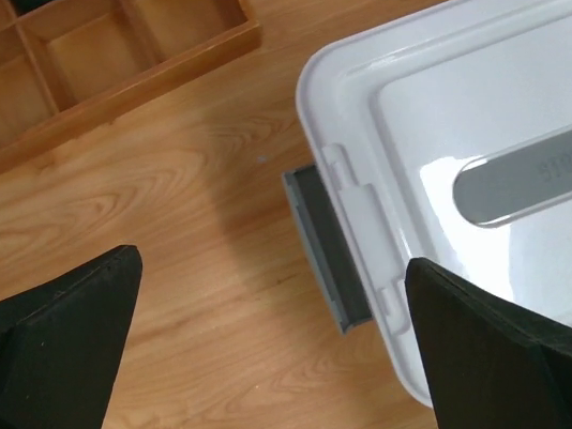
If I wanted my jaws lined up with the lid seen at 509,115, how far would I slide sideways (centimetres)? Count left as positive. -12.6
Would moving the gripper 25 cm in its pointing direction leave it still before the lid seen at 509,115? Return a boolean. False
